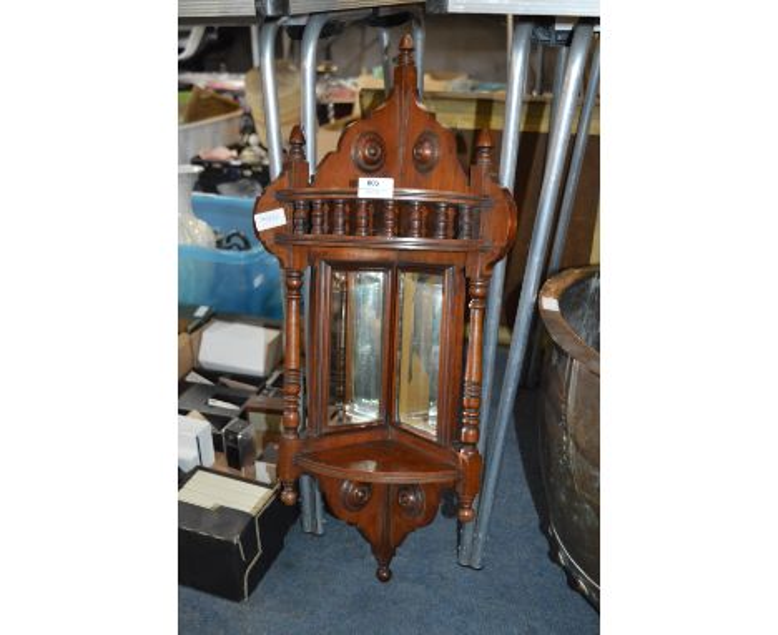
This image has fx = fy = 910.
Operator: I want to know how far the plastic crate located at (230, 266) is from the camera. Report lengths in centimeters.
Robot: I'd estimate 170.5 centimeters.
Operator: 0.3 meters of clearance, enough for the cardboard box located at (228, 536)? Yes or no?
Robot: yes
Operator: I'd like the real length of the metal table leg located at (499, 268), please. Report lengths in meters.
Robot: That's around 0.594 meters.
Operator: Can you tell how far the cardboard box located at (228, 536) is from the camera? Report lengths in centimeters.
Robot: Estimated at 113.3 centimeters.
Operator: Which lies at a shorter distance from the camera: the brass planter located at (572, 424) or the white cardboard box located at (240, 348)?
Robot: That's the brass planter.
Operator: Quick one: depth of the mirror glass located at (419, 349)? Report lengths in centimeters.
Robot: The camera is 106.7 centimeters from the mirror glass located at (419, 349).
